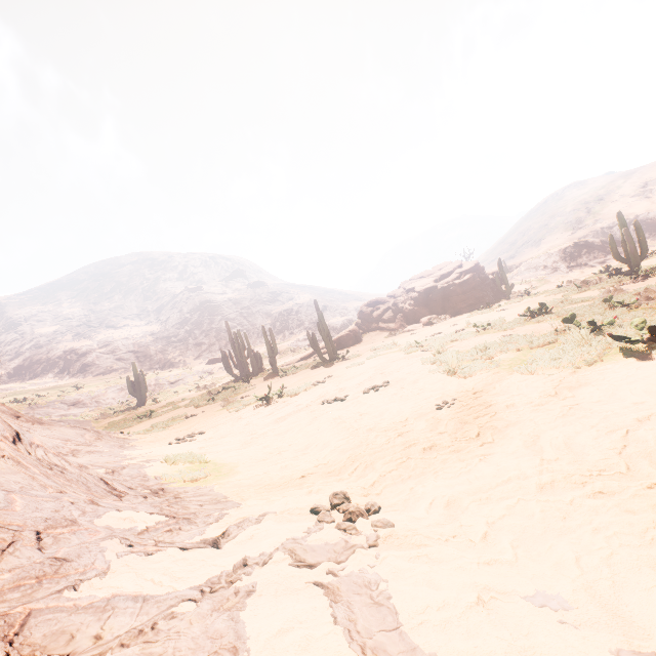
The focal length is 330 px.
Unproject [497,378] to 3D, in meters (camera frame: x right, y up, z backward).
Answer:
(2.95, -0.88, -5.70)

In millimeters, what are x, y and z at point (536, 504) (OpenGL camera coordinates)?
(1407, -1193, -2213)

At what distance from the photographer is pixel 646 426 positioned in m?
2.89

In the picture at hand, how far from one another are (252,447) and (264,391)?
9.04 metres

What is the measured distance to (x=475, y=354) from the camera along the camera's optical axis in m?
7.91

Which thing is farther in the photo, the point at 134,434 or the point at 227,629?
the point at 134,434

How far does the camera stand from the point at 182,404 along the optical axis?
21203 mm

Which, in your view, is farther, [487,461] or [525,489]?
[487,461]

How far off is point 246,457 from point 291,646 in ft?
15.3

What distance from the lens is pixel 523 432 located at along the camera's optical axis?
3.45 metres

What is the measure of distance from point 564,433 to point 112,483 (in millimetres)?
4635

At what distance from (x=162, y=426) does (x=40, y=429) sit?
6.12 m

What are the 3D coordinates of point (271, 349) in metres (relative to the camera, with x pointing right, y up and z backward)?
(-3.99, -1.47, -22.98)

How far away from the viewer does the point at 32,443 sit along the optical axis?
270 centimetres

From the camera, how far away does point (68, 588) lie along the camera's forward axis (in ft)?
4.19

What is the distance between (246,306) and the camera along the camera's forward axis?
6900 centimetres

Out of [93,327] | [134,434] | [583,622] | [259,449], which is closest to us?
[583,622]

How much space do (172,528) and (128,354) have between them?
67.1 m

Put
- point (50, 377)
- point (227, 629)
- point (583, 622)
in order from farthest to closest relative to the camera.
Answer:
point (50, 377) → point (583, 622) → point (227, 629)

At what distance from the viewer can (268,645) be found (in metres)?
1.04

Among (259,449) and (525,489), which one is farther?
(259,449)

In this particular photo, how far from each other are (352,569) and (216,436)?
7166mm

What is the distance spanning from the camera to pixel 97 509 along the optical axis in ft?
6.83
